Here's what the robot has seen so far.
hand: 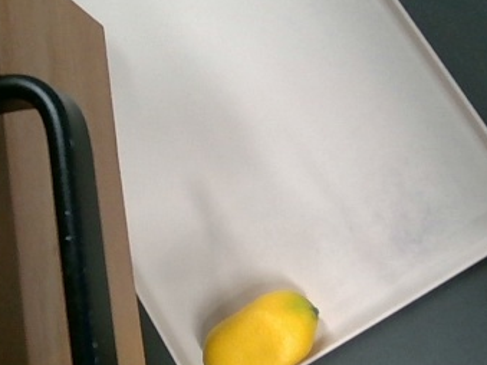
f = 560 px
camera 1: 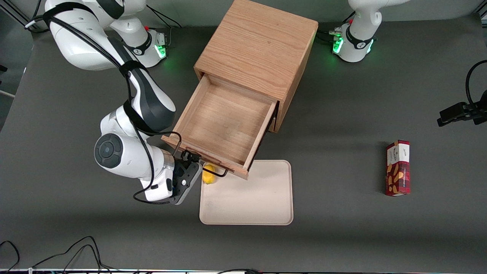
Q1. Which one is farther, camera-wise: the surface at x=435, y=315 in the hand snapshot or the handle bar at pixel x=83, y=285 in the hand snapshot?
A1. The surface at x=435, y=315 in the hand snapshot.

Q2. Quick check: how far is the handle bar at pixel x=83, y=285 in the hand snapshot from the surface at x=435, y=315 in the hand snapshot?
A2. 29.2 cm.

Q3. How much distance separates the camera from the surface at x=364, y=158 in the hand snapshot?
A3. 38.9 cm.

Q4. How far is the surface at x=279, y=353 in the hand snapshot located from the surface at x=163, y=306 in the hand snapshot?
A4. 10.5 cm.

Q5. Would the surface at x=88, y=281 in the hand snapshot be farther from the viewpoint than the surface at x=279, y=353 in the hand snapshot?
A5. No.

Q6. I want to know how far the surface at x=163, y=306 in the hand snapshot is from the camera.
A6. 41.2 cm.

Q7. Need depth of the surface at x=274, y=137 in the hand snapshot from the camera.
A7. 40.5 cm.

